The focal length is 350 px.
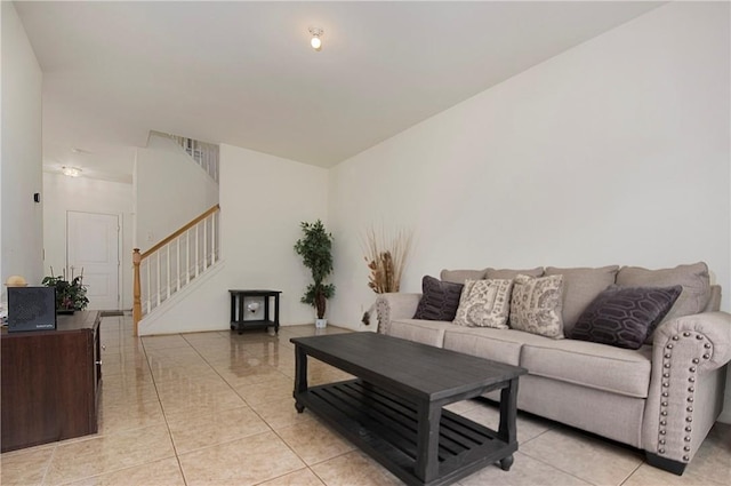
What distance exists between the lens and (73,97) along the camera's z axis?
3785mm

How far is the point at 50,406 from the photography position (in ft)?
6.01

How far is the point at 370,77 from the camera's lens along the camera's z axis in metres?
3.21

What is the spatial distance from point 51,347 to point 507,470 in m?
2.39

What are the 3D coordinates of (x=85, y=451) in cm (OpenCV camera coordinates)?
(-141, 105, 175)

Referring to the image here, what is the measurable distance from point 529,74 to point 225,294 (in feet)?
15.4

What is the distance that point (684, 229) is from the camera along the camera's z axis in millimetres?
2221

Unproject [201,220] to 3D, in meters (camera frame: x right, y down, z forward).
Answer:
(-2.42, -0.34, 5.12)

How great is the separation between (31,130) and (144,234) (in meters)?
3.20

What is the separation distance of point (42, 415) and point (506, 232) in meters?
3.45

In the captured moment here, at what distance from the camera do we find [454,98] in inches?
142

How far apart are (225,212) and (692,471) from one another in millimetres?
5341

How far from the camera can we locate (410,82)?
330 centimetres

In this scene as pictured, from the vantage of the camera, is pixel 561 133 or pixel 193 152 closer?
pixel 561 133

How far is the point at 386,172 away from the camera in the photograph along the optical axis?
4.71m

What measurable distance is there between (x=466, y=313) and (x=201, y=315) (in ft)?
12.8

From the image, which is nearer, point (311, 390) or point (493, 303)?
point (311, 390)

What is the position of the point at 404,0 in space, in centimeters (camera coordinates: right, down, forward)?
(26, -161, 231)

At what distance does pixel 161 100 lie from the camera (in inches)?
149

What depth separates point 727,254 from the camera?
2.07 metres

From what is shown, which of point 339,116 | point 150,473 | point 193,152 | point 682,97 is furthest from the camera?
point 193,152

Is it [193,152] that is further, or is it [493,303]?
[193,152]

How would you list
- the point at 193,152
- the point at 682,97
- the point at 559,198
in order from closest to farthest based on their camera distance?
the point at 682,97 < the point at 559,198 < the point at 193,152
